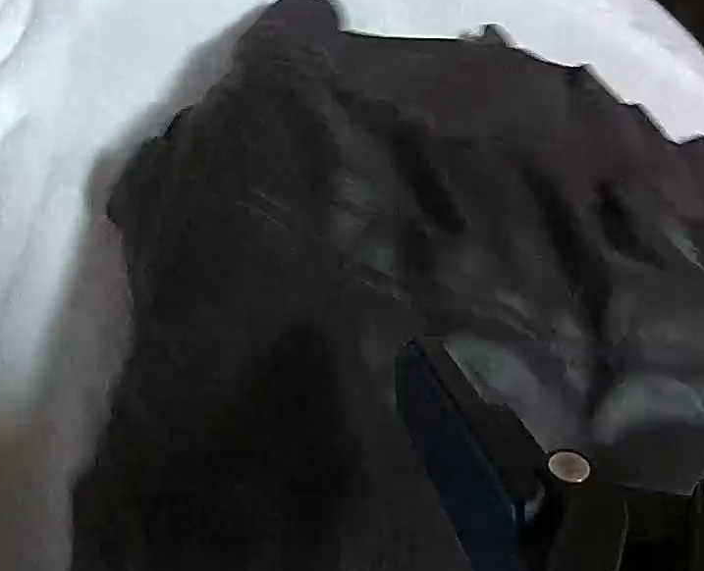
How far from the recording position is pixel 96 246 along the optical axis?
0.647 ft

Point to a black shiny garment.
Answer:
(435, 314)

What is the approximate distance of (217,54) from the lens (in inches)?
11.03

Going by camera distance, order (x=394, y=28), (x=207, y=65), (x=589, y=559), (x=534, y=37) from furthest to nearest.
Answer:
(x=534, y=37)
(x=394, y=28)
(x=207, y=65)
(x=589, y=559)

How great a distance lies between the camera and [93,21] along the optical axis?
255mm

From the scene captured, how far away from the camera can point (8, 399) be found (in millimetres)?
159

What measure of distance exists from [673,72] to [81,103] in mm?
637

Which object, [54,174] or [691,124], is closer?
[54,174]

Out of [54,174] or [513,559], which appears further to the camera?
[54,174]

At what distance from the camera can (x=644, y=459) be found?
19.5cm

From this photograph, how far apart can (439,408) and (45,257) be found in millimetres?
151

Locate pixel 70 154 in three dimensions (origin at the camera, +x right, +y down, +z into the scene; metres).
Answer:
(-0.109, -0.050, 0.212)

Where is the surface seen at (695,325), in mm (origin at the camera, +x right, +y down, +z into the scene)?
(147, 23, 226)

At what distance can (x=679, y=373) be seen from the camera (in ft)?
0.675

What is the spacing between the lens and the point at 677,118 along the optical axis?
1.709ft

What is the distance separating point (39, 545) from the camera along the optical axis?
0.141 metres

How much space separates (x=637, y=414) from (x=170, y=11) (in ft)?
0.945

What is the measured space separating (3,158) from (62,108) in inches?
1.48
